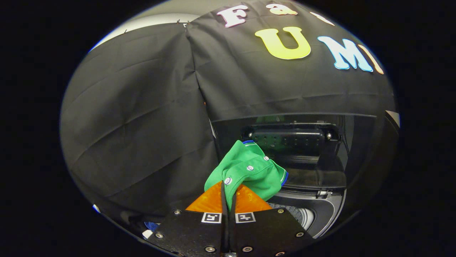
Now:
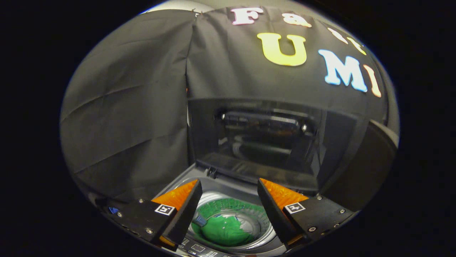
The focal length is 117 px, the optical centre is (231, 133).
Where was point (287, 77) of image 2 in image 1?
[299, 71]
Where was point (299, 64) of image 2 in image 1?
[306, 55]
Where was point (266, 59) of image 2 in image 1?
[273, 57]
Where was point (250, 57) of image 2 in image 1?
[257, 59]
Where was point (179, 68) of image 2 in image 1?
[191, 83]
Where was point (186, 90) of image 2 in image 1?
[204, 103]
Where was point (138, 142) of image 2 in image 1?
[168, 161]
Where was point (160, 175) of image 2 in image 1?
[196, 188]
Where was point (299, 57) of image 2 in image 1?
[304, 48]
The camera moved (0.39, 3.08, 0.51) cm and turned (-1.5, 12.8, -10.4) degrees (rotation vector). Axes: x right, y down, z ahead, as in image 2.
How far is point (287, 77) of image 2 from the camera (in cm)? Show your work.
Same point in image 1: (299, 71)
Lens distortion: too large to triangulate
Depth by eye ≈ 55.5 cm
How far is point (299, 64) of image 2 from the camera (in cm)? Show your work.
Same point in image 1: (306, 55)
Lens distortion: too large to triangulate
Depth by eye ≈ 49.5 cm
